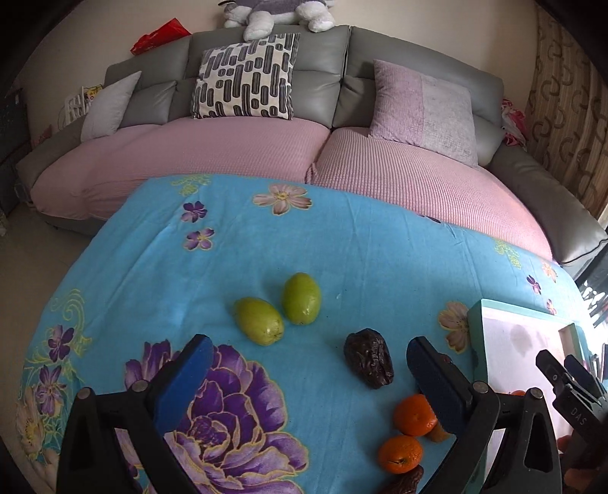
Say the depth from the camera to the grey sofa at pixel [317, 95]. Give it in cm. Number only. 71.2
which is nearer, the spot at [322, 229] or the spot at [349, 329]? spot at [349, 329]
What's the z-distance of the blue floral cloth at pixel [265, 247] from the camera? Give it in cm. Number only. 27.7
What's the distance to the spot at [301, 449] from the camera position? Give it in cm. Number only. 14.2
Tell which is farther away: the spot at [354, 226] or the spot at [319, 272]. spot at [354, 226]
